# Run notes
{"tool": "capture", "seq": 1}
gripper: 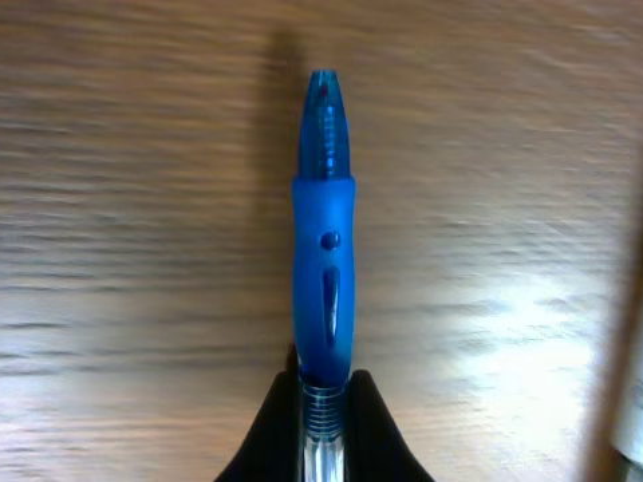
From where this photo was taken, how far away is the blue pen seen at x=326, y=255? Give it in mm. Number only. 77
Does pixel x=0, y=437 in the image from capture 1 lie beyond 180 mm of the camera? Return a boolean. false
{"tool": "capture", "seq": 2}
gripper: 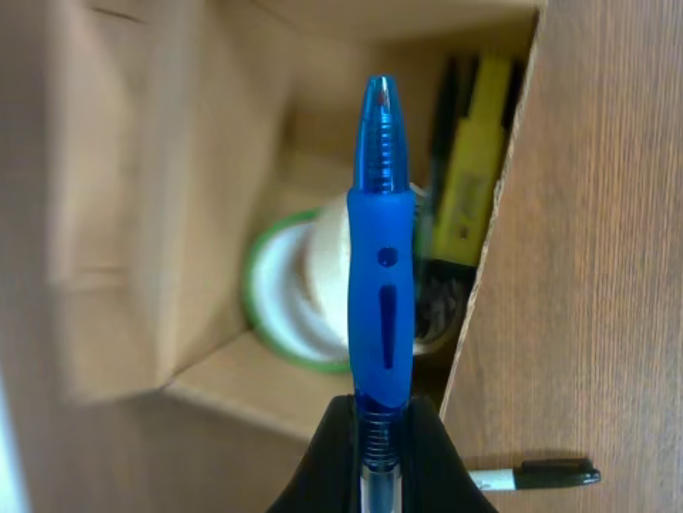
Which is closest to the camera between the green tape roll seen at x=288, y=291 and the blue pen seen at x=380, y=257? blue pen
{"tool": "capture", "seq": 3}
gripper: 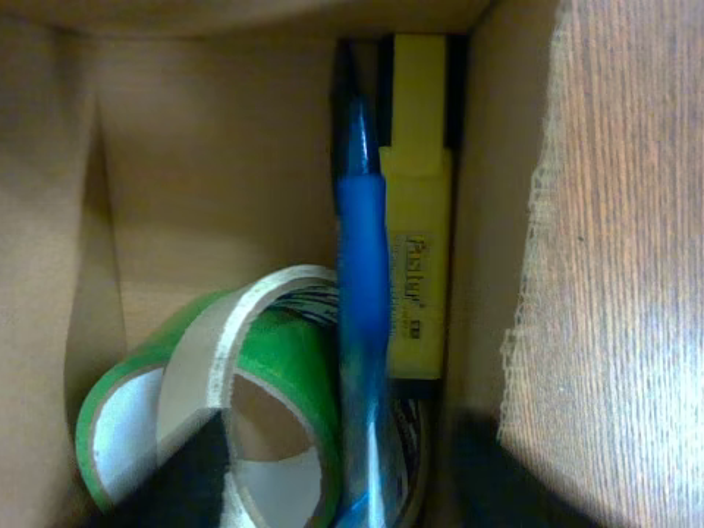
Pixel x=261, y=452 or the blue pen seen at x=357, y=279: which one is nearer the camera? blue pen seen at x=357, y=279
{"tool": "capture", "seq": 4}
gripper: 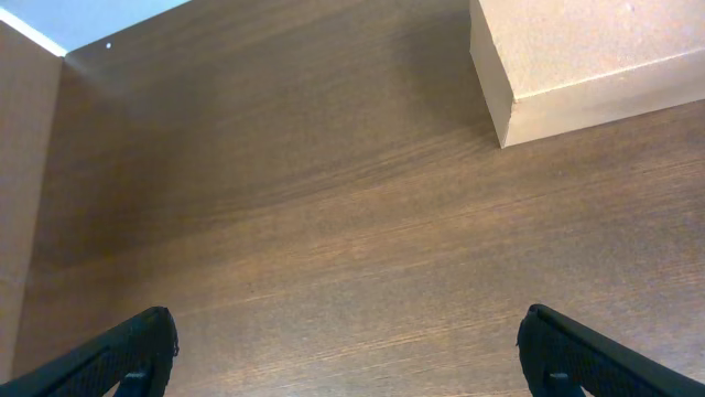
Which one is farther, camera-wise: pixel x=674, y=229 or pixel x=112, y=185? pixel x=112, y=185
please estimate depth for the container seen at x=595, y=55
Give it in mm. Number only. 273
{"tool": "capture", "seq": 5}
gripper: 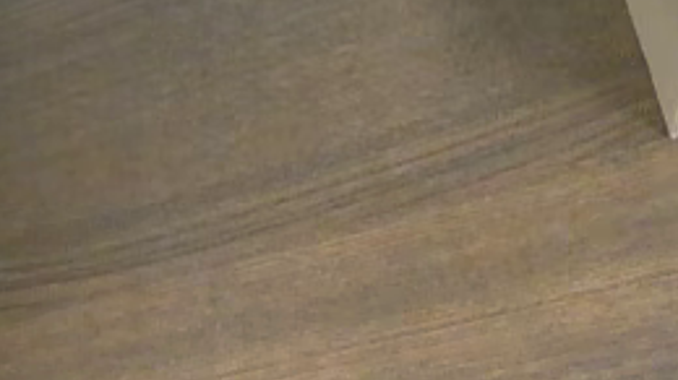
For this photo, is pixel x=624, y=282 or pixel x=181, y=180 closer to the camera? pixel x=624, y=282
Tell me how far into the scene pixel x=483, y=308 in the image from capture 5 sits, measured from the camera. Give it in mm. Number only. 372
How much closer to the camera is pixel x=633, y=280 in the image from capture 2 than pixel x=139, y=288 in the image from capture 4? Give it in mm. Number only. 207
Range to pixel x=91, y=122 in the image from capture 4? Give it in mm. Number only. 572
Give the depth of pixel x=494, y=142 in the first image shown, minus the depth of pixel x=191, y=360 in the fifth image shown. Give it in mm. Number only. -312
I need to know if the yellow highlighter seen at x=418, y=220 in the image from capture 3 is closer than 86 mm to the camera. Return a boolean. false
